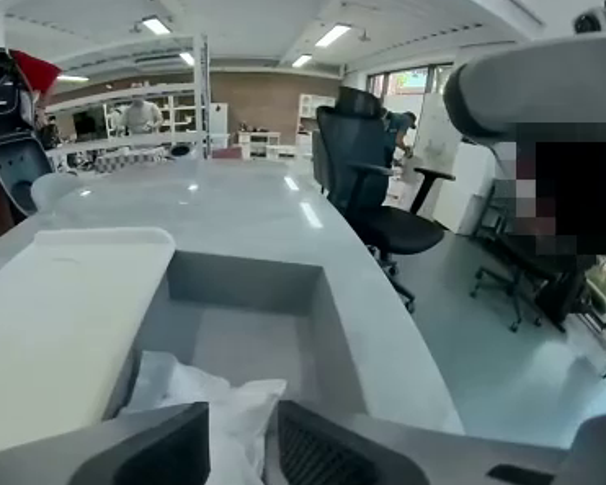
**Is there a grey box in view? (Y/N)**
Y

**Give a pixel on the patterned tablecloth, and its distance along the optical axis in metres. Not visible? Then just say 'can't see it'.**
can't see it

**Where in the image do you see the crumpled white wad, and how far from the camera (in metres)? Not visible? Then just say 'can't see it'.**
(222, 415), 0.108 m

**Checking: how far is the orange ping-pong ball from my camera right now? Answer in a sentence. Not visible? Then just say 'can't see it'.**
can't see it

